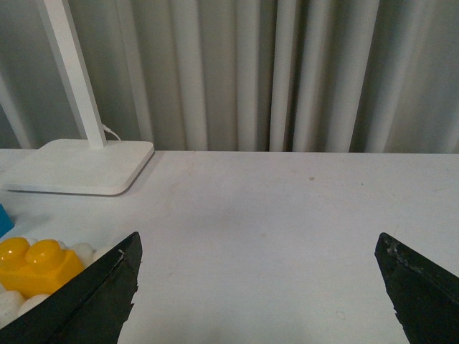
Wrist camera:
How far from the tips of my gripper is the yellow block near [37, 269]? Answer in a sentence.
The straight-line distance between the gripper tips and the yellow block near [37, 269] is 0.215 m.
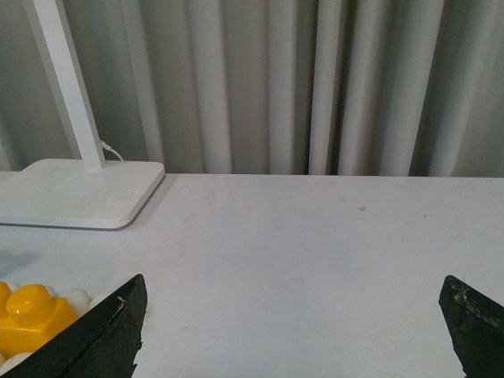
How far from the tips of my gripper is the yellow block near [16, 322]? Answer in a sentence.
The straight-line distance between the gripper tips and the yellow block near [16, 322] is 0.223 m.
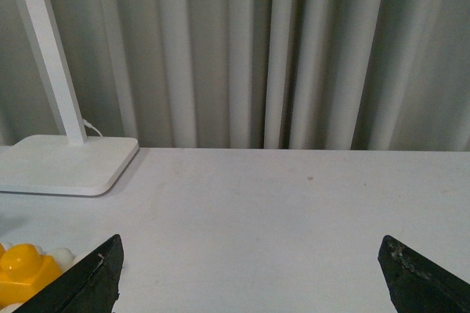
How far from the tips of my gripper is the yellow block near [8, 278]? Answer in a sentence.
The straight-line distance between the gripper tips and the yellow block near [8, 278] is 0.227 m.
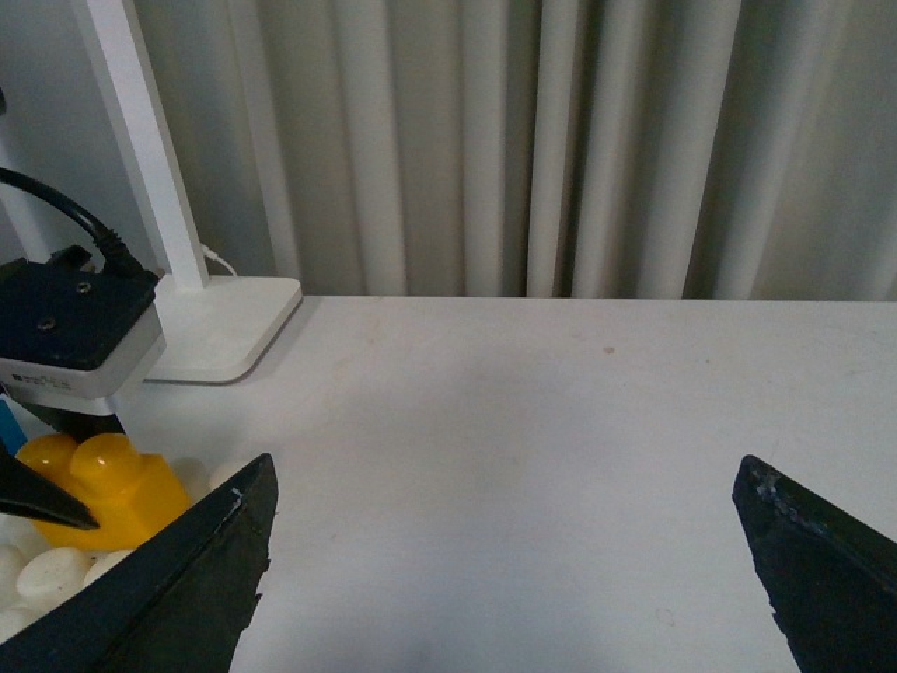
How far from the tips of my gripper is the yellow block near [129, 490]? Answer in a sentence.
The straight-line distance between the gripper tips and the yellow block near [129, 490] is 0.217 m.
